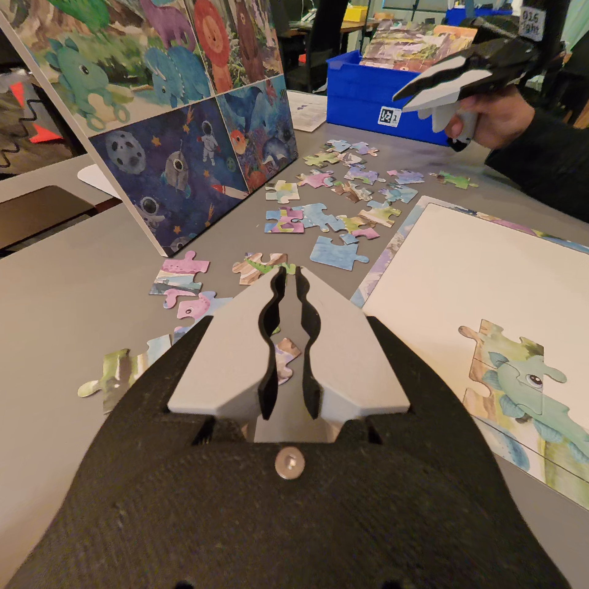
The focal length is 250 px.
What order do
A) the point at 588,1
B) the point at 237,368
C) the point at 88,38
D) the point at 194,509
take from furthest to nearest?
the point at 588,1, the point at 88,38, the point at 237,368, the point at 194,509

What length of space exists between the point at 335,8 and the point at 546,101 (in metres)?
1.460

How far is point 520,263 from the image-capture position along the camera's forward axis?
0.274 meters

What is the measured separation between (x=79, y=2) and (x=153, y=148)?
0.292 ft

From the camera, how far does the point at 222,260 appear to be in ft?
0.855

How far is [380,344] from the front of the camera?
84 mm

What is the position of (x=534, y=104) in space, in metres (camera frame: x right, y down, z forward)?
(1.289, -1.019, 1.325)

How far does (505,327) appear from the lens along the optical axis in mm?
218

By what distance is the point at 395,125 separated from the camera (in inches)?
19.91

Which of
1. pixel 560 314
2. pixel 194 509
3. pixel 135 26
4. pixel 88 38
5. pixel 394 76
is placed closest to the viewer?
pixel 194 509

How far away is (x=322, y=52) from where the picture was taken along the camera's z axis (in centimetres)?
186.8

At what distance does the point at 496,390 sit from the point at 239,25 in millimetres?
442

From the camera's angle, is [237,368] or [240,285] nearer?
[237,368]

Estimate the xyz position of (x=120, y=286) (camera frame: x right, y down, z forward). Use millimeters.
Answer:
(-163, -7, 231)

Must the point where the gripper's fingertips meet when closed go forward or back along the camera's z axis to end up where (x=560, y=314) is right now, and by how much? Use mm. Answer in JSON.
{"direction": "forward", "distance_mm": 77}

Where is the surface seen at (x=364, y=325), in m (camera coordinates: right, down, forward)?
(0.026, 0.012, 0.092)

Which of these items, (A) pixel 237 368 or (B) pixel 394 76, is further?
(B) pixel 394 76

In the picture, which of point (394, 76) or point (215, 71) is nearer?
point (215, 71)

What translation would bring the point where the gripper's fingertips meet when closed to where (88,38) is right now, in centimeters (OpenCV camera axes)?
(-14.6, -16.7, 2.3)

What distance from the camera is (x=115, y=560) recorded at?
0.127ft

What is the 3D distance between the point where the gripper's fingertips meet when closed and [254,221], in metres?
0.177

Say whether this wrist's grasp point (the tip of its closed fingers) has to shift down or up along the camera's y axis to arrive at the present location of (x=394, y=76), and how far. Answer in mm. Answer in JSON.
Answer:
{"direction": "up", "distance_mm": 381}

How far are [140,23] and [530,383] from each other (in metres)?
0.417

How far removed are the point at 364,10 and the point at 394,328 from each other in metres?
4.327

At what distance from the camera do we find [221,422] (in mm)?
61

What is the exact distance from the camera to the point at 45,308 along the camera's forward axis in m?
0.213

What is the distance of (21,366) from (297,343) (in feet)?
0.664
